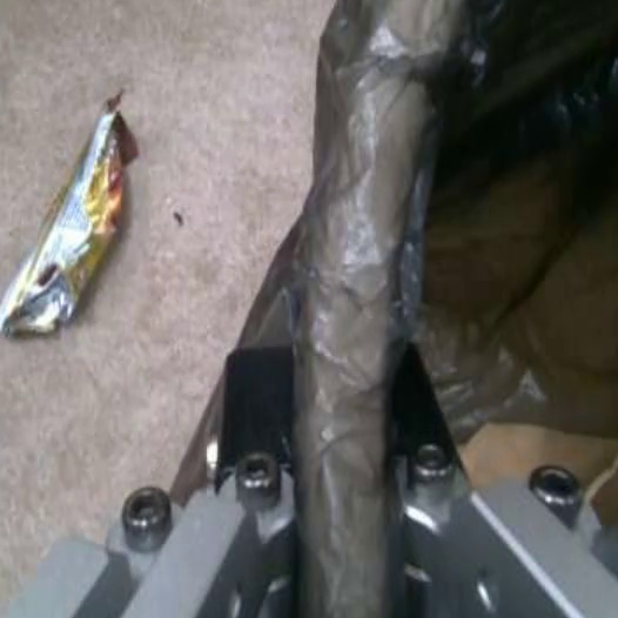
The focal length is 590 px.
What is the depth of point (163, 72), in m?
0.627
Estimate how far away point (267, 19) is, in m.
0.696
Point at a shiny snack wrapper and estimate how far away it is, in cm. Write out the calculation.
Position in the image: (81, 224)
Opposite edges: (23, 333), (130, 133)
Size in pixels = √((130 - 23)² + (333 - 133)²) = 227 px
Actual size ≈ 18.4 cm
Distance from the camera = focal length · actual size / size in pixels = 590 · 18.4 / 227 = 47.8 cm
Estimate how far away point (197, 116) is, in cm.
59.5
